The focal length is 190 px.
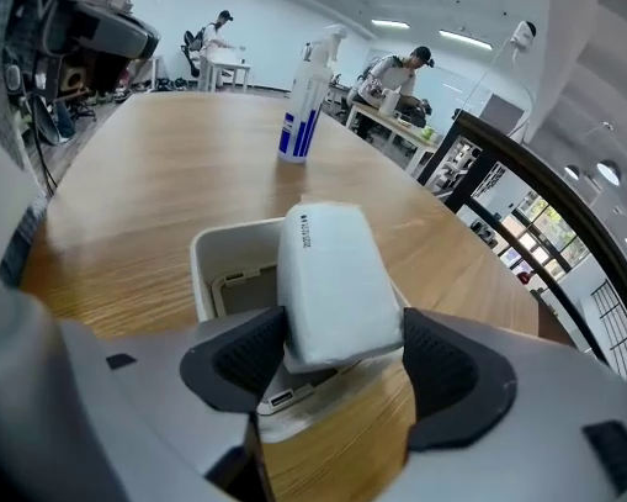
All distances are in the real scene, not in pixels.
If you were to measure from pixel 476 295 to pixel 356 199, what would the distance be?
277 mm

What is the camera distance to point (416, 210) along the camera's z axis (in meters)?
0.366

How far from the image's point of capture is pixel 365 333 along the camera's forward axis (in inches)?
3.23

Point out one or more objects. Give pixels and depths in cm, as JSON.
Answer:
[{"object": "pack", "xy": [330, 276], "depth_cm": 9.8}]

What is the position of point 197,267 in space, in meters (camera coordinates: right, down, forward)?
(-0.074, 0.012, 0.114)

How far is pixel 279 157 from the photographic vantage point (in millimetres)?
343

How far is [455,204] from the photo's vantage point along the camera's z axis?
52.4cm

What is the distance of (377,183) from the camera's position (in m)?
0.391

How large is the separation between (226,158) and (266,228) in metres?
0.242

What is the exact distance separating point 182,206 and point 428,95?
5423 millimetres

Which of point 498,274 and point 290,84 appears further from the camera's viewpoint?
point 290,84

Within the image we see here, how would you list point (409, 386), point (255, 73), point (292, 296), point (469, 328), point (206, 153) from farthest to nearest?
point (255, 73) > point (206, 153) > point (409, 386) > point (292, 296) > point (469, 328)

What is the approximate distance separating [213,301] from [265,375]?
10.4cm

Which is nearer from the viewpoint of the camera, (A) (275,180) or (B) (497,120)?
(A) (275,180)

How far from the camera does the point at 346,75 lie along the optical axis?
3.911 metres

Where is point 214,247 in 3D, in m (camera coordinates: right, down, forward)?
(-0.074, -0.001, 0.135)

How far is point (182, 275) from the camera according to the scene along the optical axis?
0.170m

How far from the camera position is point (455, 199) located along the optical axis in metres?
0.518
